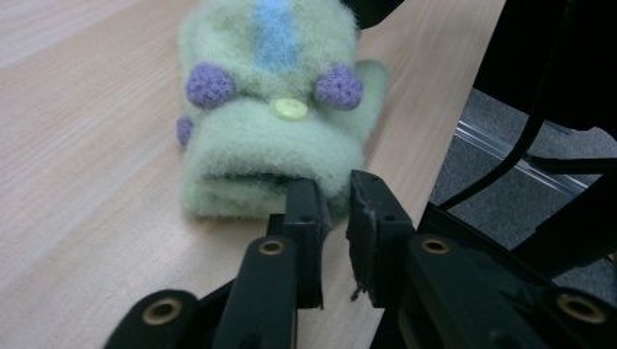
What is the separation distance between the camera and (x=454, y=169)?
3.147 feet

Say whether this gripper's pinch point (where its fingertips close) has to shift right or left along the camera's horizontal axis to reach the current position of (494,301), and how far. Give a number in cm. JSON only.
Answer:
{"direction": "right", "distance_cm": 2.0}

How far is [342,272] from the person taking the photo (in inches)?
4.74

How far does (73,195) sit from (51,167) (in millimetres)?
15

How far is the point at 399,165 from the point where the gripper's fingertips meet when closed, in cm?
5.7

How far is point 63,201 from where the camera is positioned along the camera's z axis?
0.112 metres

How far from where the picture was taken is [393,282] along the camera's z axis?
0.241ft

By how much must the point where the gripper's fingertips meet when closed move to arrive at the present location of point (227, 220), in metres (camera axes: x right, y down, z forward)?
(-0.041, 0.011, 0.010)

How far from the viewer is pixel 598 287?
34.19 inches

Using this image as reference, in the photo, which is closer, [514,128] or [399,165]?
[399,165]

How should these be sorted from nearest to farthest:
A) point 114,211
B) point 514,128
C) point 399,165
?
point 114,211
point 399,165
point 514,128

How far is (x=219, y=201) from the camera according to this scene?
114mm

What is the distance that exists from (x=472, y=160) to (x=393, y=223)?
105.6cm

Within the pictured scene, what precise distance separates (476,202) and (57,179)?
1016 mm

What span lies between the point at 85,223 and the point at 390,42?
7.81 inches

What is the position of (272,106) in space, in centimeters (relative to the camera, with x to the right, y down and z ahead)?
(-1.1, -2.2, 10.4)

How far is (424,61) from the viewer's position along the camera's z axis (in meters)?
0.207

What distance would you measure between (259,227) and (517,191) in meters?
1.108

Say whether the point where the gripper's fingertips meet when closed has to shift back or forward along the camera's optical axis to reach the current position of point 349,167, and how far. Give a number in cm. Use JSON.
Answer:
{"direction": "back", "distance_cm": 1.8}

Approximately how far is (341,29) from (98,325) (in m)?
0.122

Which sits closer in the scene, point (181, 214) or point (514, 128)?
point (181, 214)

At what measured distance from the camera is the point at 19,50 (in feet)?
0.473

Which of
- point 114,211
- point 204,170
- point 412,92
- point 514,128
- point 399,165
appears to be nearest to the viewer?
point 204,170

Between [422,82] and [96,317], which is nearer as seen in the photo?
[96,317]

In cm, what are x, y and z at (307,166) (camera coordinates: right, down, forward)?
(0.0, -0.2, 8.6)

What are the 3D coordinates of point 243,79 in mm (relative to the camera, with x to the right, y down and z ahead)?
(-21, -31, 104)

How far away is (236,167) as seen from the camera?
96 mm
